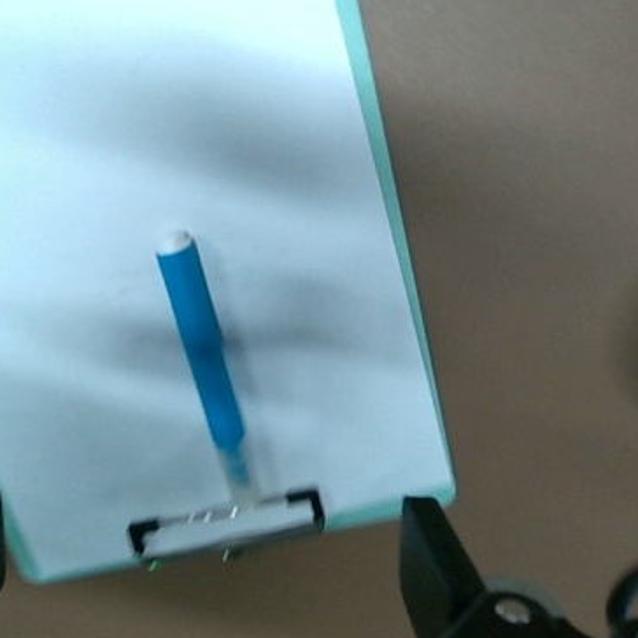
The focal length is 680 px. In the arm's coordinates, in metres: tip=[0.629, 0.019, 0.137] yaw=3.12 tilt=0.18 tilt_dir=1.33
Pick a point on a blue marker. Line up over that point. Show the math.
Blue marker: at (181, 263)
Spot straight below the gripper: (237, 312)
Gap right in the picture ≈ -0.022 m
Gap up in the picture ≈ 0.026 m
Picture right, in the arm's axes = (cos(yaw), sin(yaw)) = (cos(3.12), sin(3.12)) = (-1.000, 0.022)
Picture up, in the arm's axes = (-sin(yaw), cos(yaw)) = (-0.022, -1.000)
Move = gap right × picture right + gap up × picture up = -0.022 × (-1.000, 0.022) + 0.026 × (-0.022, -1.000) = (0.021, -0.026) m
Goal = tip + move = (0.629, 0.019) + (0.021, -0.026) = (0.650, -0.007) m
Distance to move = √(0.021² + (-0.026)²) = 0.033 m
Lined up already (within 0.02 m)? 0.033 ≥ 0.02, so no
